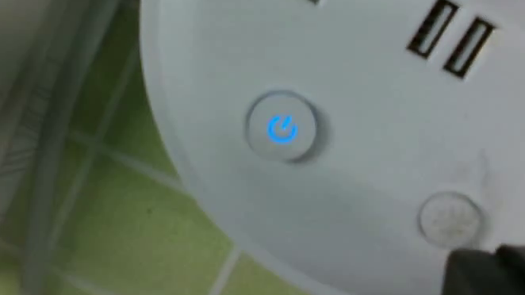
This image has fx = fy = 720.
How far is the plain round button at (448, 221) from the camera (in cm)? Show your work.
Physical span ≈ 1.4 cm
Edges: (417, 221), (482, 221)
Span in the image = 482 − 417 = 65 px
Distance = focal length × physical span ÷ span in the image = 720 × 1.4 ÷ 65 = 15.5 cm
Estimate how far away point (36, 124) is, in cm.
18.8
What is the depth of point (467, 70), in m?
0.15
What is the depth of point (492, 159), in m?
0.15
